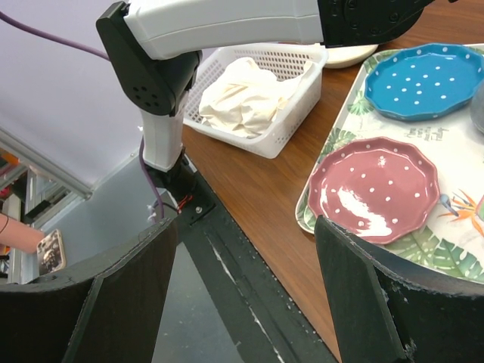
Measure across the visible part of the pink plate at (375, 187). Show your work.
Actual size ≈ 19.0 cm
Opposite edges: (323, 160), (429, 212)
Apparent size = √((429 - 323)² + (212 - 160)²) = 118 px
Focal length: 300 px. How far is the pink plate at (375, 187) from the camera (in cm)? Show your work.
Depth = focal length × actual size / apparent size = 300 × 19.0 / 118 = 48.3 cm
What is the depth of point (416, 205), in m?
0.43
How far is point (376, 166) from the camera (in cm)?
49.7
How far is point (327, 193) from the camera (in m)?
0.51
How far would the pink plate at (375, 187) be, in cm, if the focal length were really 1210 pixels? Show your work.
Depth = focal length × actual size / apparent size = 1210 × 19.0 / 118 = 194.8 cm
